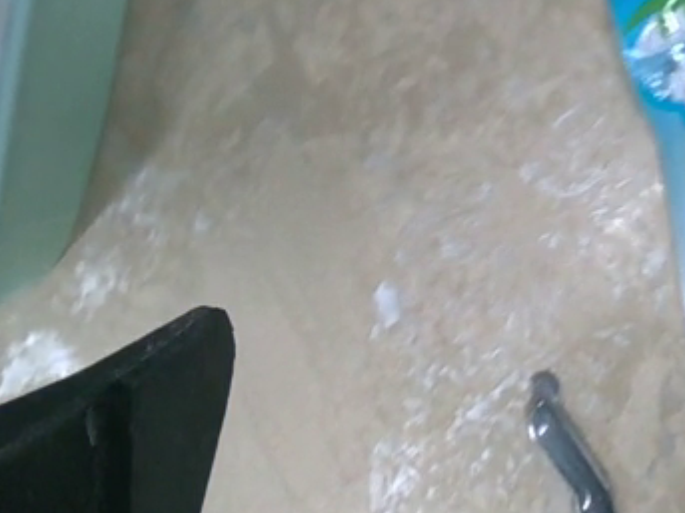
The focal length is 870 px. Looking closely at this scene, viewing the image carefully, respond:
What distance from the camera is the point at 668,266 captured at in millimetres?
303

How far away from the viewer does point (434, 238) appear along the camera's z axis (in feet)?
1.004

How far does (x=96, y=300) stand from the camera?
1.048ft

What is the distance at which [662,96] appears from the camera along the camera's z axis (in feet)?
0.912

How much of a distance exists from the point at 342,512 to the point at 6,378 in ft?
0.421

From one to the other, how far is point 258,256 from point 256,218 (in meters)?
0.013

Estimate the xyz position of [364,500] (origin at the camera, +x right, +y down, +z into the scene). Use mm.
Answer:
(9, 92, 332)

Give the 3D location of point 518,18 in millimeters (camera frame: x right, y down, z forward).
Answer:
(59, -80, 286)

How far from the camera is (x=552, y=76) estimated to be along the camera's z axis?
11.39 inches

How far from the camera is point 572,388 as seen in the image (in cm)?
31.7

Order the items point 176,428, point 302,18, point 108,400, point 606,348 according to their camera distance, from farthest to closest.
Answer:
point 606,348 → point 302,18 → point 176,428 → point 108,400

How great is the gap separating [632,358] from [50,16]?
22.0 cm

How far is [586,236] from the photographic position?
11.89 inches

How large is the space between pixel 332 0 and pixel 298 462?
0.166 m

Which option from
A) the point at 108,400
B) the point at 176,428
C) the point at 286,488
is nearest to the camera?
the point at 108,400

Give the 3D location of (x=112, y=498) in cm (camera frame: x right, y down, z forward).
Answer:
(-2.7, 2.9, 11.0)

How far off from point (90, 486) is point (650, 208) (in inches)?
9.49

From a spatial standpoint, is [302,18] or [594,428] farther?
[594,428]

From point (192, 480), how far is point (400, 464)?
201mm

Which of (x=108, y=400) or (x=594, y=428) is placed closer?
(x=108, y=400)

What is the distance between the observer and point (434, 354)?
0.317 m

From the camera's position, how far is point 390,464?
0.329 m

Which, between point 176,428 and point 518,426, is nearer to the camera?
point 176,428
